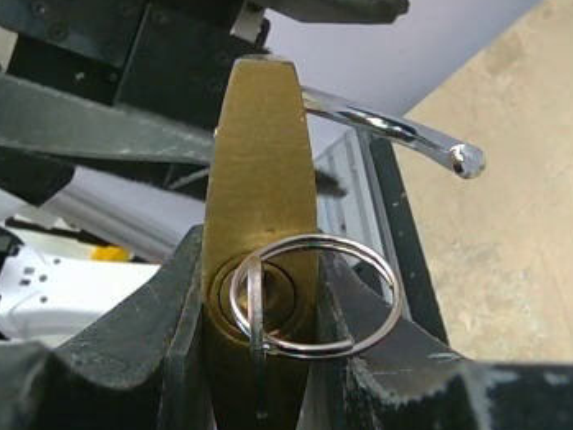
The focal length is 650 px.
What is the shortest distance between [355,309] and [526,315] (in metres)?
0.43

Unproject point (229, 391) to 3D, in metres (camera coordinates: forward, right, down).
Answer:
(0.098, -0.009, 0.026)

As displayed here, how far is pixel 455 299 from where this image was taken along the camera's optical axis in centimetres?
54.8

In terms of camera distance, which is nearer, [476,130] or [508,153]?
[508,153]

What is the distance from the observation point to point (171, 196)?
83.1 cm

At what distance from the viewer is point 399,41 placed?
2.259ft

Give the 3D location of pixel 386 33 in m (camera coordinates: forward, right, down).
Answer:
(0.681, 0.107, -0.194)

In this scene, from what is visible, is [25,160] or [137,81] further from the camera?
[25,160]

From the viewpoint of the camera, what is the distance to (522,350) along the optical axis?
1.575 feet

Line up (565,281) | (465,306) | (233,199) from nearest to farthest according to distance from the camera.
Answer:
(233,199), (565,281), (465,306)

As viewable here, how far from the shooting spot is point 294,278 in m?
0.10

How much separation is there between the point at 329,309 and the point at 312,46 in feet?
2.06

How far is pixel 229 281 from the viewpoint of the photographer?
0.10m

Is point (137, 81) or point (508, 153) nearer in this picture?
point (137, 81)

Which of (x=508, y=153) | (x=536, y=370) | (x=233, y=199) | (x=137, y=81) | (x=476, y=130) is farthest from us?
(x=476, y=130)

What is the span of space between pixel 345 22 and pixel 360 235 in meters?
0.51

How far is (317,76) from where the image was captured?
71.8cm

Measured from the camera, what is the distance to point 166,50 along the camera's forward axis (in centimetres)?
21.3

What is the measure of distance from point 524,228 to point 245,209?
0.47 meters

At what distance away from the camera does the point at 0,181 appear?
34.7 cm

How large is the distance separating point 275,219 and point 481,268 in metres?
0.47

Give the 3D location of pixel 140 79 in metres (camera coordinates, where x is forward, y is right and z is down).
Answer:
(0.212, -0.049, -0.045)
